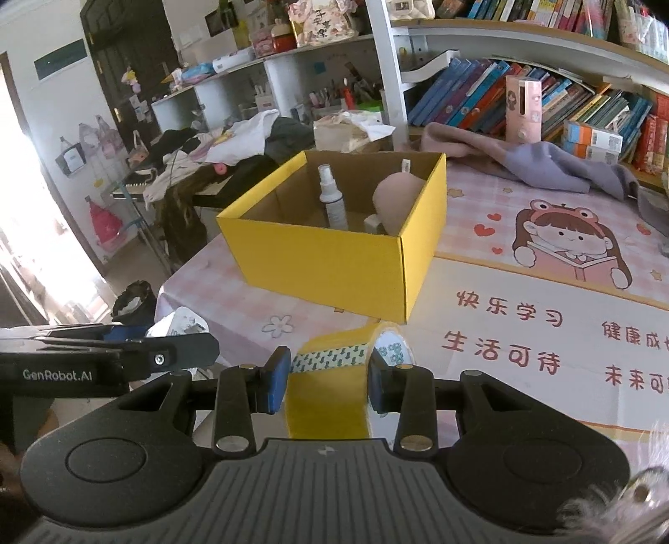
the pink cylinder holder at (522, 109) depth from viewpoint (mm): 477
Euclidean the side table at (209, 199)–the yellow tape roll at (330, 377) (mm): 758
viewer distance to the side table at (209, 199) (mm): 761
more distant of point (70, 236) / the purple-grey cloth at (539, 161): point (70, 236)
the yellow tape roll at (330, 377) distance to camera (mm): 110
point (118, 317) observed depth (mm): 1228
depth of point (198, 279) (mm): 490
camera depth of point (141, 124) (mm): 1736
